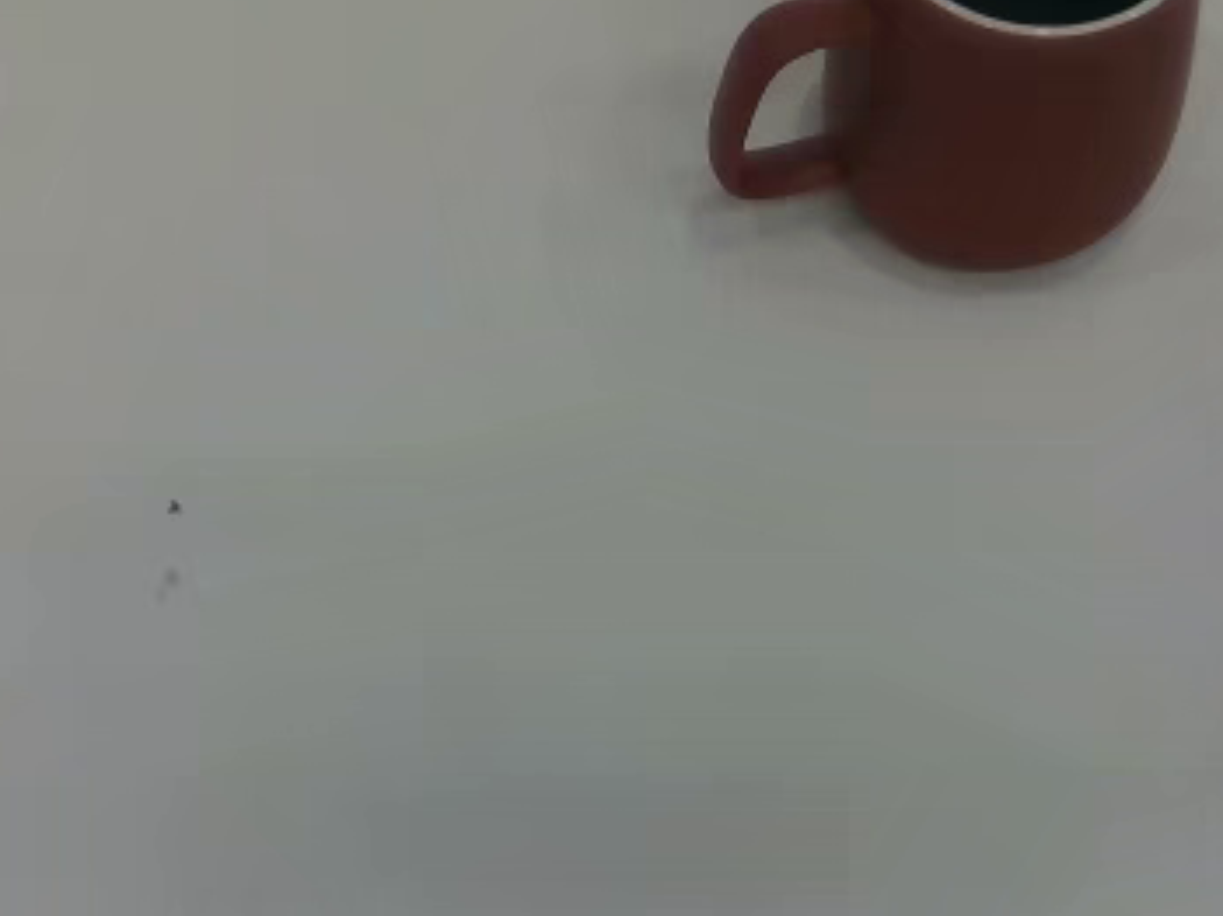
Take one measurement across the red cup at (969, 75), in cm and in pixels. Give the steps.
True size ≈ 11.4 cm
Edge pixels: (725, 75), (1186, 75)
Apparent size = 1186 − 725 = 461 px
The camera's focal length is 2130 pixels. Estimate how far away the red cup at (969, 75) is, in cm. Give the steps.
Depth = focal length × true size ÷ apparent size = 2130 × 11.4 ÷ 461 = 52.7 cm
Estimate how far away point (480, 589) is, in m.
0.538
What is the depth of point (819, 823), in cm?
50.8
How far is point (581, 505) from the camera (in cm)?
54.9
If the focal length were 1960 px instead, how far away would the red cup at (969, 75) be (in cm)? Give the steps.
Depth = focal length × true size ÷ apparent size = 1960 × 11.4 ÷ 461 = 48.5 cm
